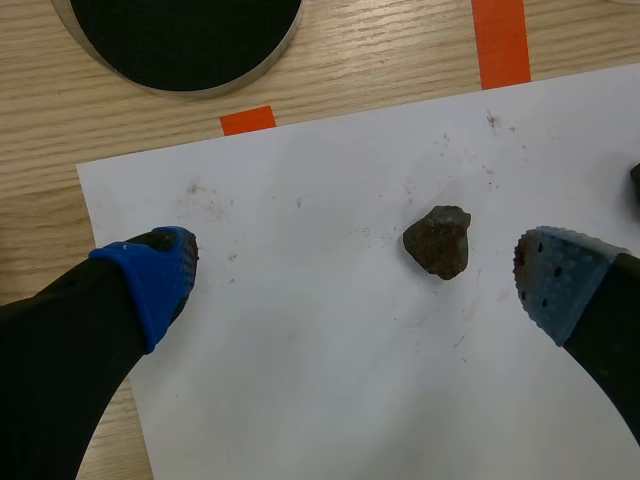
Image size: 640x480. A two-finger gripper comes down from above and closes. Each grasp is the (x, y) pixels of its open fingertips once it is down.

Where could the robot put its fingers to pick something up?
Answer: [[376, 240], [486, 242]]

